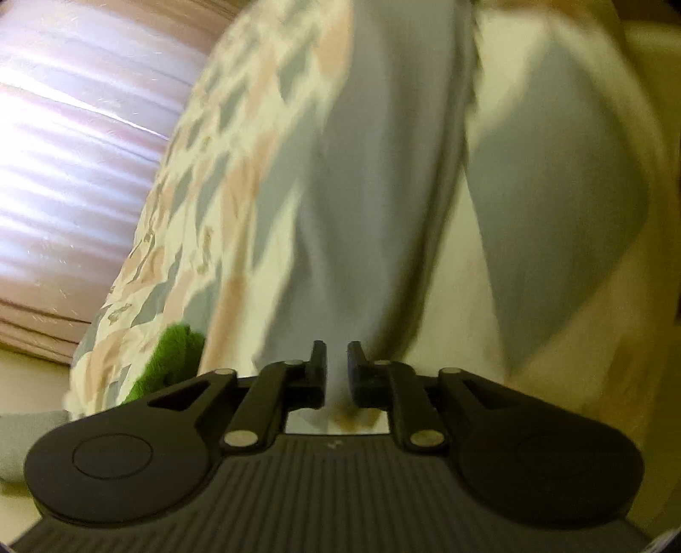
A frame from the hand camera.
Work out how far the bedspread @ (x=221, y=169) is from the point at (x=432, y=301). roughly 46.5 cm
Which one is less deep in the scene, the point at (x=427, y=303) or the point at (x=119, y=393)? the point at (x=427, y=303)
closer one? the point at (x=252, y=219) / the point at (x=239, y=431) the point at (x=239, y=431)
